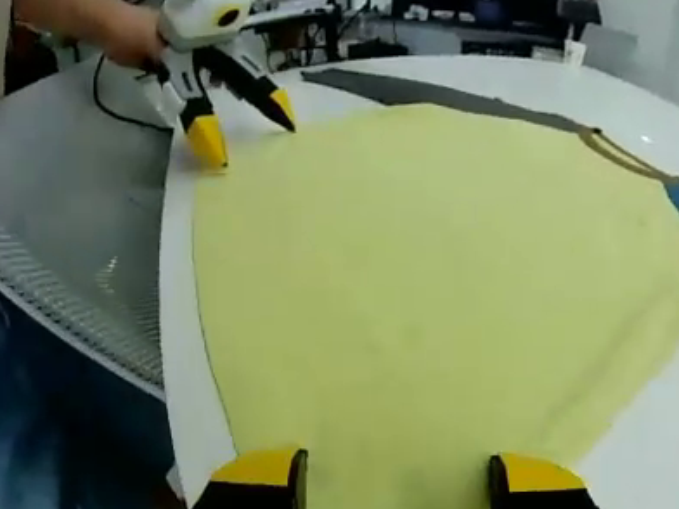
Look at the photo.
Q: How far away from the viewer does the spot at pixel <420, 89> sit? Roughly is fine. Say it as you would aloud.
A: forty-nine centimetres
Q: Tell me if the spot at pixel <264, 284> is beyond 40 centimetres from the camera. Answer yes or no.
A: no
Q: Tell me the distance from the camera to the spot at pixel <575, 309>. Roughly is fine. Say it as you would aloud.
A: sixteen centimetres
Q: What's the spatial distance between the spot at pixel <264, 284> and the spot at pixel <499, 416>? Roughly is fine. Say it as you would aloud.
A: thirteen centimetres
Q: Distance of the spot at pixel <420, 89> relative to the spot at pixel <536, 194>? Roughly is fine. Say it as you would aloud.
A: thirty-one centimetres
Q: I'd like the distance from the camera to the spot at pixel <499, 416>. Roughly is fine. Say it as you would aloud.
A: twelve centimetres
Q: How far are the spot at pixel <303, 380> and the spot at pixel <575, 309> from each other? Roughly is fine. Say it as you would aloud.
A: fourteen centimetres
